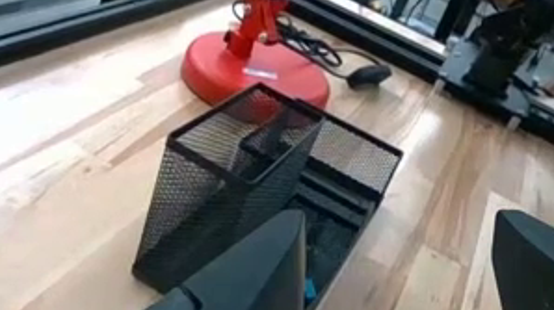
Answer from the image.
> How far from the camera would you say the point at (391, 281) is? Roughly is fine.
0.43m
> Order the point at (525, 164) and the point at (140, 86) by distance to the camera: which is closest?
the point at (140, 86)
> Of the point at (287, 255) and the point at (374, 54), which is a longer way from the camera?
the point at (374, 54)
> how far away is the point at (458, 305) from the camera in this shot
Roughly is fine.
0.43m
> Tell me the distance from the viewpoint to the point at (82, 208). Roughly is fine.
0.41m
> Between the point at (82, 208) and the point at (391, 281), how far is it? Roughly is fine.
0.22m
